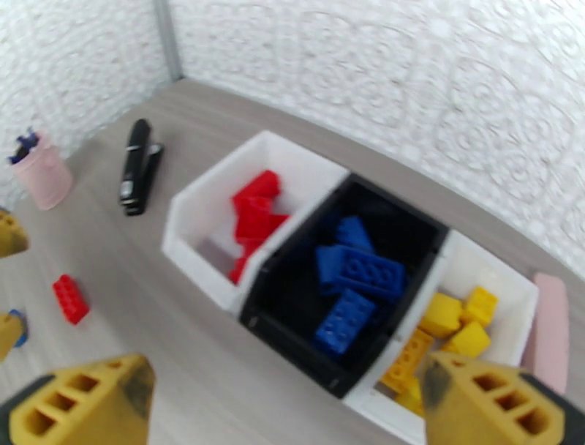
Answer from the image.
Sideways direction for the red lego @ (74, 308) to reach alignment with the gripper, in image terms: right.
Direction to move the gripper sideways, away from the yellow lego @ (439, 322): left.
